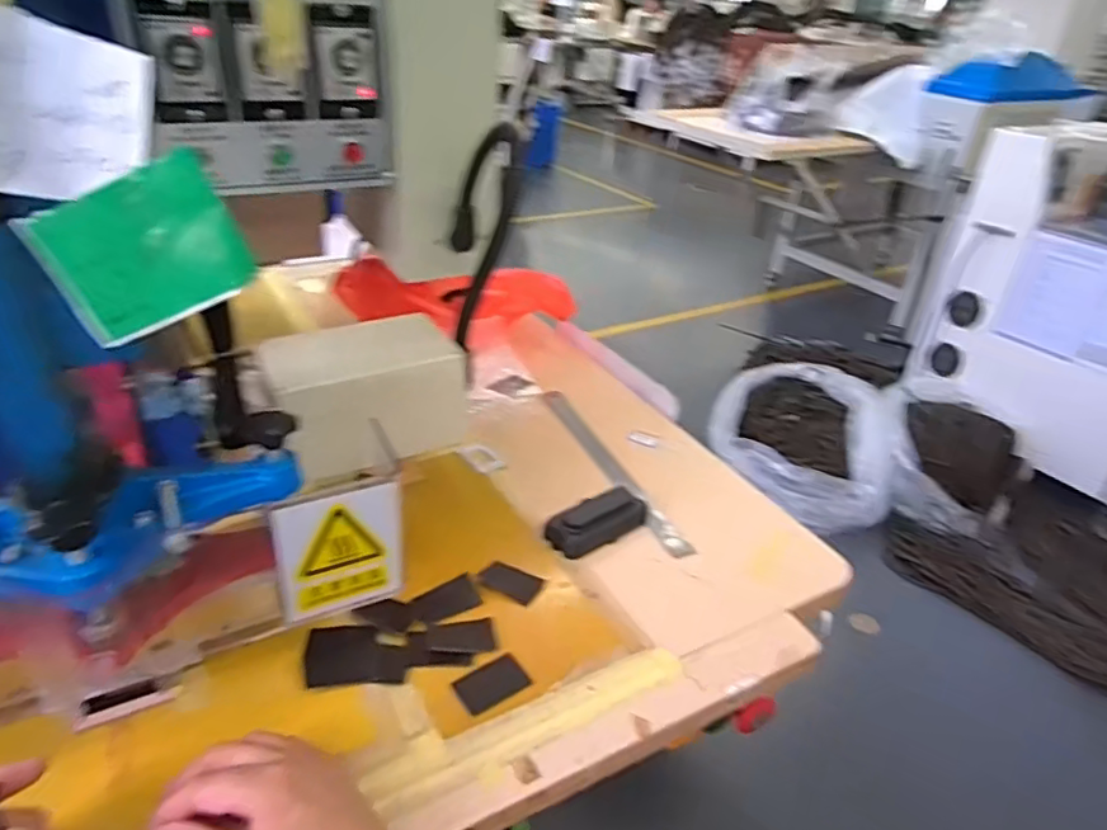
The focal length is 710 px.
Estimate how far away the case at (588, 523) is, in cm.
70.0
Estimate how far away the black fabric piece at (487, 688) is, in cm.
54.0
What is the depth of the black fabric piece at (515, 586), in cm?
63.1
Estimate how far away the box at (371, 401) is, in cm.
62.9
